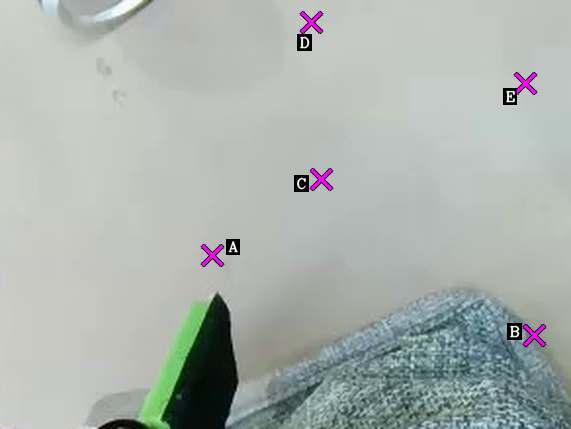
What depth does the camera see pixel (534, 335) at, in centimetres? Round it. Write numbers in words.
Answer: twenty-three centimetres
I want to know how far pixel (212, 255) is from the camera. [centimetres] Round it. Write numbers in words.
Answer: twenty-six centimetres
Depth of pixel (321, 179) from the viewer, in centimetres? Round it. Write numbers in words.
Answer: twenty-five centimetres
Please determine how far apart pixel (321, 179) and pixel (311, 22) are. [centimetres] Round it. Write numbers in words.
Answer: six centimetres
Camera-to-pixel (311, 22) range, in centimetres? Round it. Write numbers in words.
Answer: twenty-five centimetres
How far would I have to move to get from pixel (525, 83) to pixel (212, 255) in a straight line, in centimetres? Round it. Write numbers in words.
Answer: thirteen centimetres
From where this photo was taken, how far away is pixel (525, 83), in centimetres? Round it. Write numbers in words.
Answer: twenty-three centimetres
